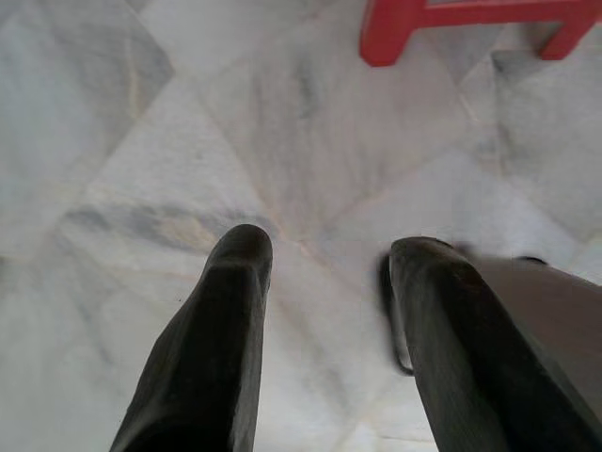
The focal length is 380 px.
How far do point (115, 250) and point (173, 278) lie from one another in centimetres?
11.1

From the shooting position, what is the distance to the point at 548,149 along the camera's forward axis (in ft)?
1.948

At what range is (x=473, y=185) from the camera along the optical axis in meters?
0.598

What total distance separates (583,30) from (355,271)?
47.3cm

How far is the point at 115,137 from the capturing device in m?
0.641

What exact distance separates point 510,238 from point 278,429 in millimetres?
478

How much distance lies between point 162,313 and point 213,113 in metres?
0.341

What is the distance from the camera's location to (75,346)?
0.635 meters

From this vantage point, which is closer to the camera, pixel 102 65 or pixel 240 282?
pixel 240 282

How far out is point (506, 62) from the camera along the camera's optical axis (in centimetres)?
60.2

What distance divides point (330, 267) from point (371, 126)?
236 millimetres

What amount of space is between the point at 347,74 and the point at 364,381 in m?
0.496

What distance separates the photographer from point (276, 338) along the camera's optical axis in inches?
24.05

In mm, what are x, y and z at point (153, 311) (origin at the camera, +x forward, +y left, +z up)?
(626, 248, -145)

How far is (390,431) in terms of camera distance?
23.58 inches

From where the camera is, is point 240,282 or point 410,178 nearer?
point 240,282

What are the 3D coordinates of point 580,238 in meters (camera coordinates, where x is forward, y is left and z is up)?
(0.585, -0.431, -0.024)

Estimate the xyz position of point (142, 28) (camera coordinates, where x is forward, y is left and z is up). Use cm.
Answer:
(65.3, 27.9, 33.7)

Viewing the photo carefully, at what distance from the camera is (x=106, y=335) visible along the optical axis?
632 millimetres

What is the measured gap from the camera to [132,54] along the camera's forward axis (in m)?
0.646
